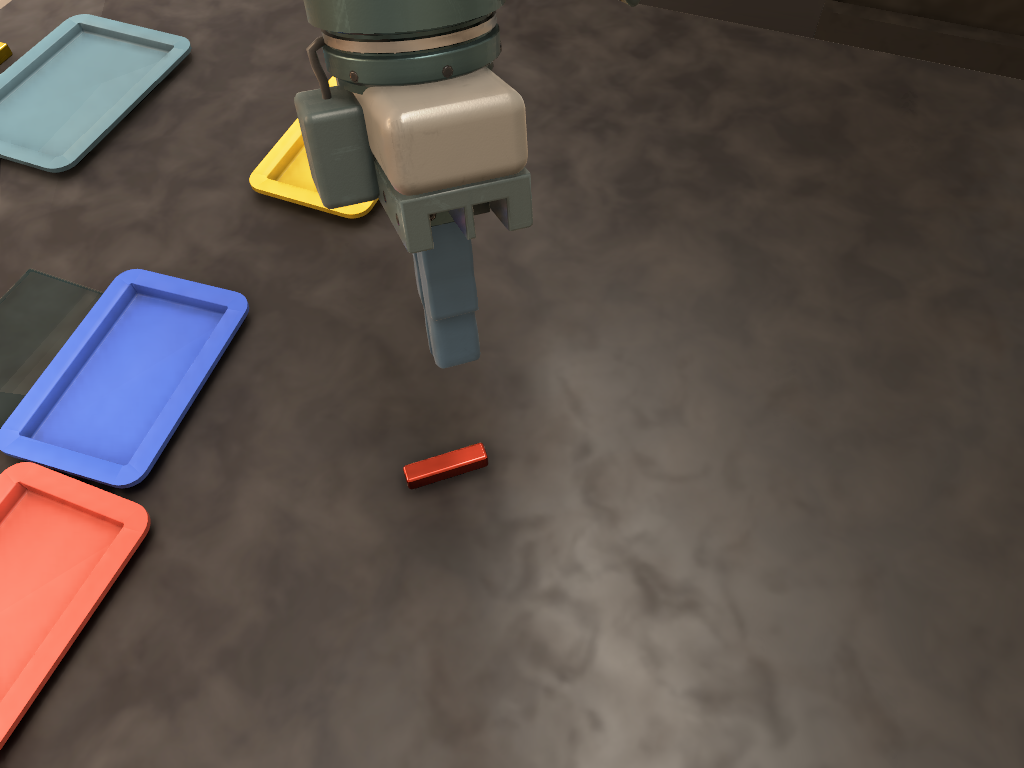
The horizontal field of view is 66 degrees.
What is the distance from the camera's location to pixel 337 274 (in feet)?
1.860

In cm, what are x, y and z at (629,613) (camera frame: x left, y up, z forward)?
(-6.4, -12.4, 42.8)

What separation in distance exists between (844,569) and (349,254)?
387 millimetres

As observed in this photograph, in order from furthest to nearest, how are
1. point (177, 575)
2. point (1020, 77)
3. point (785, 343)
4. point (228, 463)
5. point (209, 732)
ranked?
point (1020, 77) → point (785, 343) → point (228, 463) → point (177, 575) → point (209, 732)

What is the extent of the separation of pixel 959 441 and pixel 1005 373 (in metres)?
0.066

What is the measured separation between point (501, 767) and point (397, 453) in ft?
0.613

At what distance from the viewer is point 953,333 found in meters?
0.526

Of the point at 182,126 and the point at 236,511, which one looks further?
the point at 182,126

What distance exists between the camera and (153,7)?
2.494ft

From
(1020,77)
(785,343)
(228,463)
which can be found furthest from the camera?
(1020,77)

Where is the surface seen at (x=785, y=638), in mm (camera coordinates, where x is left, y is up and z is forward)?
(-145, -135, 419)

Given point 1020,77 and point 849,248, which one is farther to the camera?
point 1020,77

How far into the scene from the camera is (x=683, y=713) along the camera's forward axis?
40.0 cm

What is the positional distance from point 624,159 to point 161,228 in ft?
1.180

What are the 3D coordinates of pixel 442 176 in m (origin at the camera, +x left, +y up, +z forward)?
(0.023, 0.068, 0.259)

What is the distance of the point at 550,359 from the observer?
20.54 inches

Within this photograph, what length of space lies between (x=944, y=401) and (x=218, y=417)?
1.503ft

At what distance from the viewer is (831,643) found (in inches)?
16.41

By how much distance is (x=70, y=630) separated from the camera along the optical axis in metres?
0.415

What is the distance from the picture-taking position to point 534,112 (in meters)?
0.661

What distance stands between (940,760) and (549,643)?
7.76 inches

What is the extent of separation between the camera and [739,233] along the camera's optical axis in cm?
58.0
